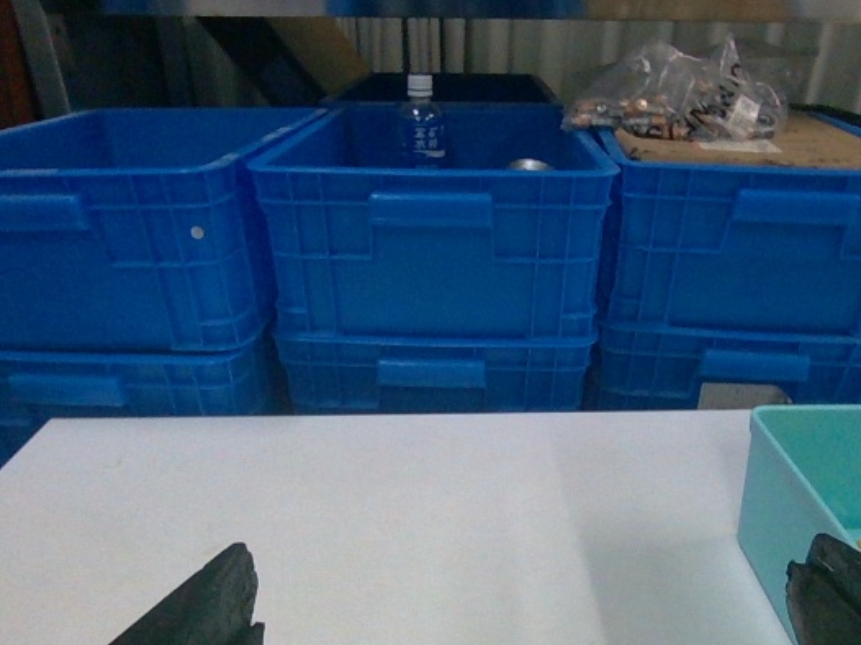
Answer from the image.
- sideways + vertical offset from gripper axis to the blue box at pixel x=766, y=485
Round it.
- Move 17 cm to the right and 18 cm down.
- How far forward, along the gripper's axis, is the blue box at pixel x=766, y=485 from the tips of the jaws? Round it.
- 25 cm along the approach axis.
